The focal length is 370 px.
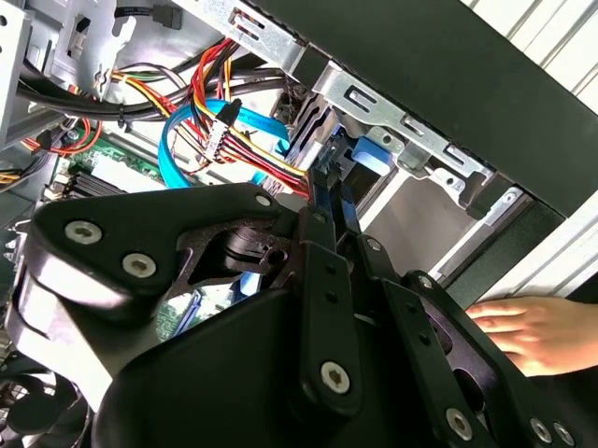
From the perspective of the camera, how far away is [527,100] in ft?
0.434

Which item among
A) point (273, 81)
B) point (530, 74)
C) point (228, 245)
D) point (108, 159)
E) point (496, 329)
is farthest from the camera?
point (496, 329)

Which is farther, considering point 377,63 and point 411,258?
point 411,258

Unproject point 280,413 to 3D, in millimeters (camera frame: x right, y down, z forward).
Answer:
(-3, 32, 62)

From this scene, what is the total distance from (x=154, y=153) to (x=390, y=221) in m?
0.201

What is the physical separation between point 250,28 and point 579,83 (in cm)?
30.3

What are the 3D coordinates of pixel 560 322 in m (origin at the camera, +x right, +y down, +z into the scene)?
(0.271, 0.104, 0.378)

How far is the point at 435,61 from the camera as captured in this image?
0.412 feet

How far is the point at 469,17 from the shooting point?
119mm

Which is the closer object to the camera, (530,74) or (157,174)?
(530,74)

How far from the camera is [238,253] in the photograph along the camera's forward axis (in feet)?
0.358

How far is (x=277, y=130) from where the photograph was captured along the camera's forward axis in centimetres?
20.1

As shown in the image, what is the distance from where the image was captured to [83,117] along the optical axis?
0.762 ft

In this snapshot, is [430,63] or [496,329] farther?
[496,329]

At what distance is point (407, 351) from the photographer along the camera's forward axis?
0.261 ft

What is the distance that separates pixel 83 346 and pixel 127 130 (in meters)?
0.270

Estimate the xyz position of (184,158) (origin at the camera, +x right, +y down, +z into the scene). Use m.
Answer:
(-0.095, -0.054, 0.310)

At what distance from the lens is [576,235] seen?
0.365 metres

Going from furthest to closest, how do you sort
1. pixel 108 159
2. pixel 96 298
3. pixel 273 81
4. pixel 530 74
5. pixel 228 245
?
pixel 108 159 > pixel 273 81 > pixel 530 74 > pixel 228 245 > pixel 96 298

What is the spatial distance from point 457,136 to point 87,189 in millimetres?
292

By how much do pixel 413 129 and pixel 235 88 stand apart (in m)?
0.122

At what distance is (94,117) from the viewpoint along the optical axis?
23.6cm

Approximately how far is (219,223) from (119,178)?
0.249 metres
